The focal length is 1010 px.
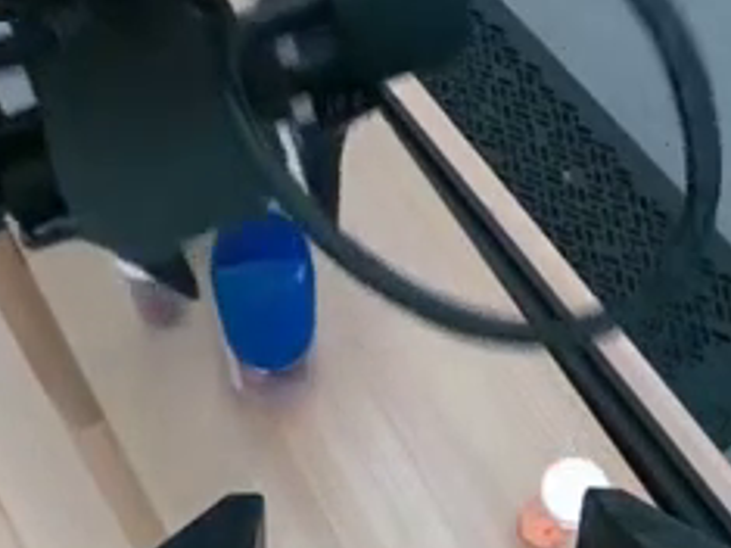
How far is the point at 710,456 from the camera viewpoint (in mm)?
507

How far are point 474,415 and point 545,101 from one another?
557 millimetres

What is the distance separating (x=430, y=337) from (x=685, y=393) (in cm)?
41.5

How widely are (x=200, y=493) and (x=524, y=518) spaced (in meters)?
0.144

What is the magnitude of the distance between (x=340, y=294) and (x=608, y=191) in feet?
1.611

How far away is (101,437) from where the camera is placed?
495mm

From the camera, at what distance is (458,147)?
576mm

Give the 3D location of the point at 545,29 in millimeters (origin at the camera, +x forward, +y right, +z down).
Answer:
(1757, 302, -408)

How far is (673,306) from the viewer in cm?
86.4

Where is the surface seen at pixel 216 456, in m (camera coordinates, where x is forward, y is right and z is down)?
(0.449, -0.068, 0.083)

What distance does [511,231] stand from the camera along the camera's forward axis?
0.553m

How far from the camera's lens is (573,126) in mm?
949

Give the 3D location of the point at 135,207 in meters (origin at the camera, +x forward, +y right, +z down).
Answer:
(0.261, -0.060, -0.017)

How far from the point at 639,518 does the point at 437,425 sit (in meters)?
0.371

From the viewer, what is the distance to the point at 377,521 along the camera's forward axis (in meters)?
0.440

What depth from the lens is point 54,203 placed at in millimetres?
311

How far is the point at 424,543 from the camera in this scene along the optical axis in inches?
17.18

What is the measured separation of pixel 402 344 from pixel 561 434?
85mm
